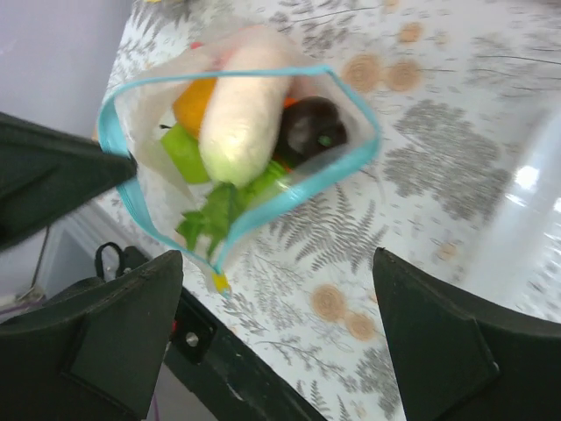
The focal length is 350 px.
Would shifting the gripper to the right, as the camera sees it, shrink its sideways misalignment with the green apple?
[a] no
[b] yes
a
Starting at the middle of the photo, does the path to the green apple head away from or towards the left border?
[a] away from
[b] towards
b
